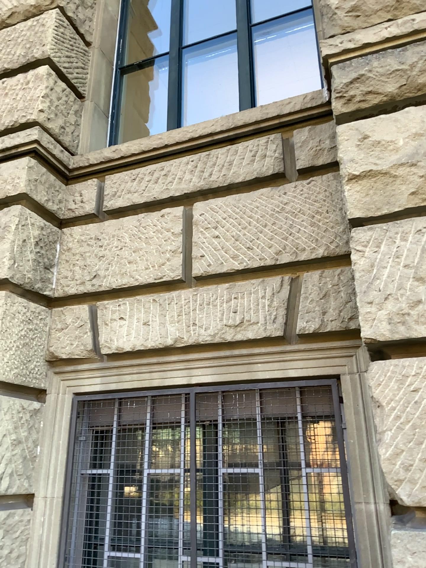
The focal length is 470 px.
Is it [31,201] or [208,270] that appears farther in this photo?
[31,201]

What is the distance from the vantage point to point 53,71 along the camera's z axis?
3.03 meters

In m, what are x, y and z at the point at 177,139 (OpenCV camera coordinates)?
(-0.20, -0.81, 2.76)

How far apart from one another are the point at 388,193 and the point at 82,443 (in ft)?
6.38

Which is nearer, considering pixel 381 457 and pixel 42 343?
pixel 381 457

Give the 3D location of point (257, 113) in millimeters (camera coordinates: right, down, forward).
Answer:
(251, -914, 2607)

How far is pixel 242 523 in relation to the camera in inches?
80.9

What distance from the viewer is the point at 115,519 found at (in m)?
2.43

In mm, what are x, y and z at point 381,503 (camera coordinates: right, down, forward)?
(619, 823, 1716)

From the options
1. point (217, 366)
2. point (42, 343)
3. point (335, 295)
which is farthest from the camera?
point (42, 343)

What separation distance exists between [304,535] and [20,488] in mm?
1331

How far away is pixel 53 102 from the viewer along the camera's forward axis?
298 cm

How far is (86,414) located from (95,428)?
0.29 ft

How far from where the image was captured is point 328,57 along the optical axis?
220cm

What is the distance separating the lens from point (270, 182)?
250 cm

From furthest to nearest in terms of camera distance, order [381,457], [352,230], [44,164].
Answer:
1. [44,164]
2. [352,230]
3. [381,457]

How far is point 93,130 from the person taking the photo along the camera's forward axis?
130 inches

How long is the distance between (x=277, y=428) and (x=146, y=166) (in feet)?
5.38

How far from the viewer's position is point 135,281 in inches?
99.1

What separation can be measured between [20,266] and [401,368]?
1947 mm

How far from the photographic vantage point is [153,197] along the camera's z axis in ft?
8.83

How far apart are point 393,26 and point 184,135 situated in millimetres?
1203
